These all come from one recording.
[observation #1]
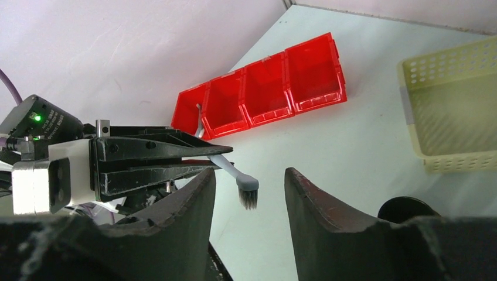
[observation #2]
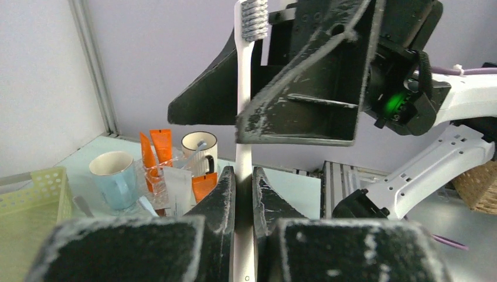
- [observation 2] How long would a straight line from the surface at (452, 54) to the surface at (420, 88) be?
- ~42.7 centimetres
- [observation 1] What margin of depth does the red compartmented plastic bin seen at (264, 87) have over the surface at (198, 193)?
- 63.6 centimetres behind.
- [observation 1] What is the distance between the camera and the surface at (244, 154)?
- Looks like 65.0 centimetres.
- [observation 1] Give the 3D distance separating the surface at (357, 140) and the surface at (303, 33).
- That's roughly 42.9 centimetres.
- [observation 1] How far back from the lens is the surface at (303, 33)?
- 78.2 centimetres, roughly.
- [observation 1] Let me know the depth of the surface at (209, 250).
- Around 56.2 centimetres.
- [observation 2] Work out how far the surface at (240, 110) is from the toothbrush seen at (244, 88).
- Best guess: 1.1 centimetres.
